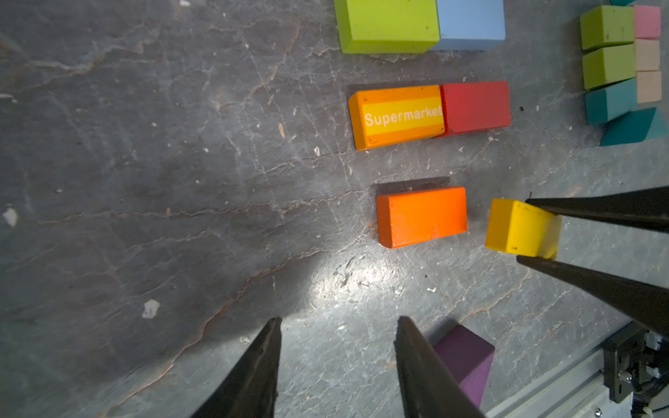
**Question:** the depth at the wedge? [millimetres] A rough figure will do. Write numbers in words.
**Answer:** one hundred fifty-seven millimetres

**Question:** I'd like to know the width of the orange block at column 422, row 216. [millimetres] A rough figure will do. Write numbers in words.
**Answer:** thirty millimetres

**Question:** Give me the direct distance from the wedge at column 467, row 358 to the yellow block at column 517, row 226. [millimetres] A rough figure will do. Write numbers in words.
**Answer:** eighty-nine millimetres

